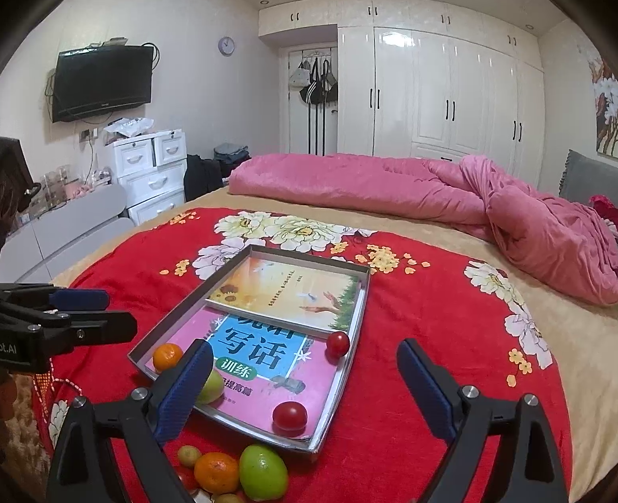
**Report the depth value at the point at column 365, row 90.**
Its depth is about 2154 mm.

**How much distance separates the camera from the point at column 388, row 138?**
Around 2331 mm.

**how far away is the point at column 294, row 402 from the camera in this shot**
The camera is 188 mm from the point at column 294, row 402.

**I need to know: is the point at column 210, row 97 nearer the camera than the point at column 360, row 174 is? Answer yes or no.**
no

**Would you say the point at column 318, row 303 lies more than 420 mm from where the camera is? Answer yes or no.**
no

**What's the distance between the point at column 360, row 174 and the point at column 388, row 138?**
The distance is about 1934 mm.

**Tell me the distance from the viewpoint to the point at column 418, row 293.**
Somewhere near 356 mm.

